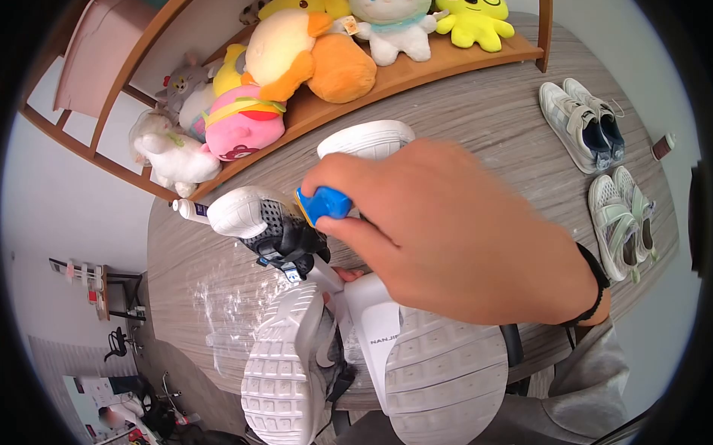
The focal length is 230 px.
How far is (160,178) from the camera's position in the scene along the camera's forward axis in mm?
436

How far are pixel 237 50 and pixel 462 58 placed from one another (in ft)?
1.588

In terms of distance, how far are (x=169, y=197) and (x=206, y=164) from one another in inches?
7.75

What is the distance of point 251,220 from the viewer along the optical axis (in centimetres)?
18.6

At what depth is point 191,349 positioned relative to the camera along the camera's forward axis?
50.0 cm

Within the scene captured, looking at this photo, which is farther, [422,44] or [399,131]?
[422,44]

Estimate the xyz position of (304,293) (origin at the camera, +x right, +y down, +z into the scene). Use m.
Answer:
(-0.053, 0.073, 0.225)

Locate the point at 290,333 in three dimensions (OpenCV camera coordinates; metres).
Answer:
(-0.059, 0.100, 0.185)

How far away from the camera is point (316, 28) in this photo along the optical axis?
0.278m

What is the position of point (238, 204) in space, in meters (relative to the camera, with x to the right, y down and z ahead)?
(-0.097, -0.015, 0.173)

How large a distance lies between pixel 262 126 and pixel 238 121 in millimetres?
47

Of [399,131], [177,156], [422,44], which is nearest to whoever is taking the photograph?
[399,131]

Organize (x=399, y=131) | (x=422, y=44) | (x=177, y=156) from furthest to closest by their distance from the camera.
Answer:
1. (x=177, y=156)
2. (x=422, y=44)
3. (x=399, y=131)

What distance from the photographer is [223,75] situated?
1.274 feet

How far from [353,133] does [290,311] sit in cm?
17.1

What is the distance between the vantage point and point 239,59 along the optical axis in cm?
37.7

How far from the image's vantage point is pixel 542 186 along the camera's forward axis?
283 millimetres

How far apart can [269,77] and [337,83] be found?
0.125 meters

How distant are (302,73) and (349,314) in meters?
0.357

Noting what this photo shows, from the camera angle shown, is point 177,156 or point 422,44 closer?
point 422,44

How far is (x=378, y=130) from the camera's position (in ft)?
0.468

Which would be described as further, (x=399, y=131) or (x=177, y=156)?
(x=177, y=156)

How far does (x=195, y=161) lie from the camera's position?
1.252 ft
